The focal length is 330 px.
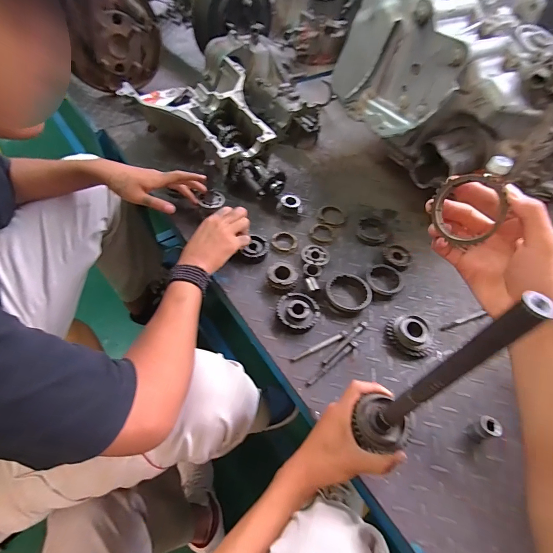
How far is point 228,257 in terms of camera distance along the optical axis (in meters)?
0.576

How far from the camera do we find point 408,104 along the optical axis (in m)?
0.625

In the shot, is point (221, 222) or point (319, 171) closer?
point (221, 222)

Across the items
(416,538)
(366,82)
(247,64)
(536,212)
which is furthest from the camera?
(247,64)

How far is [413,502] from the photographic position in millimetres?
411

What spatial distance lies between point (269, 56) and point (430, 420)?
3.066 feet

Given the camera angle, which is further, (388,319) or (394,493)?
(388,319)

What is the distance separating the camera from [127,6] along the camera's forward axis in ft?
2.598

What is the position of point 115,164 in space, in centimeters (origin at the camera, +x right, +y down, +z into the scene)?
(-29.0, -20.1, 59.6)

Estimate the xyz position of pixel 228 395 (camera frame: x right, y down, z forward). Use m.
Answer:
(-0.062, 0.152, 0.425)

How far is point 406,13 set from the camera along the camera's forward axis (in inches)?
22.84

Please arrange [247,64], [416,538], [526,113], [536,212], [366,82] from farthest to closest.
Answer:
[247,64] → [366,82] → [526,113] → [416,538] → [536,212]

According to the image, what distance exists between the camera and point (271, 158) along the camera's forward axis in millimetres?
830

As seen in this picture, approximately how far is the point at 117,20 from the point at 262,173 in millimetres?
543

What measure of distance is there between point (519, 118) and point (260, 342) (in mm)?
574

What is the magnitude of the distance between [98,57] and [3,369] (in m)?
0.853

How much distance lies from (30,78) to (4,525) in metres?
0.565

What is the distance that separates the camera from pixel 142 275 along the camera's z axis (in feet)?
3.074

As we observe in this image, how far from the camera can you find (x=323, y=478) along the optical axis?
37.7 centimetres

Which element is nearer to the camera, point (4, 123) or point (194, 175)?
point (4, 123)

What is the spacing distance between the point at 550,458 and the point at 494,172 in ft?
1.619

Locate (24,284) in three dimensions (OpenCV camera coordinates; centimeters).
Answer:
(-47.3, 1.5, 62.2)

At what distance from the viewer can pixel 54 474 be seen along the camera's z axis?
418 mm
